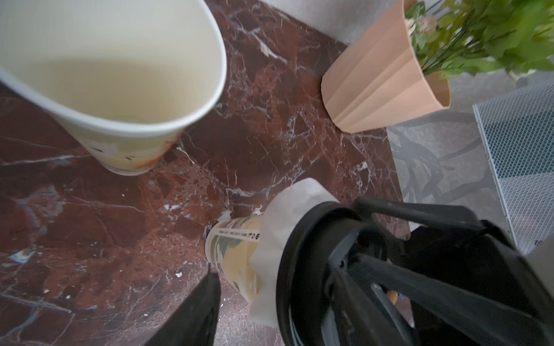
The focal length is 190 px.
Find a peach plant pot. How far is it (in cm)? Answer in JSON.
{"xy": [378, 91], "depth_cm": 33.5}
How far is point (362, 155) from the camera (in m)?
0.50
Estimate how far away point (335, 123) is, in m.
0.44
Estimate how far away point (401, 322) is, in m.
0.11
